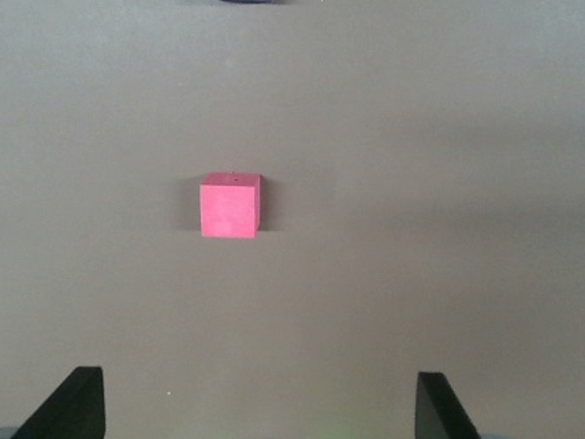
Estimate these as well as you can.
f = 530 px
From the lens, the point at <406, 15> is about 0.568 metres away.
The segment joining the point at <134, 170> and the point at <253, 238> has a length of 0.163 metres.
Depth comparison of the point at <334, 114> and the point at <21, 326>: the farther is the point at <21, 326>.
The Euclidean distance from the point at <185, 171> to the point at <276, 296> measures 0.192 metres.
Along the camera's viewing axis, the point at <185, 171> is 0.626 metres out.
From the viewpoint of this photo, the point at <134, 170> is 0.627 metres away.
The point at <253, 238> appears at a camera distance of 0.649 metres.
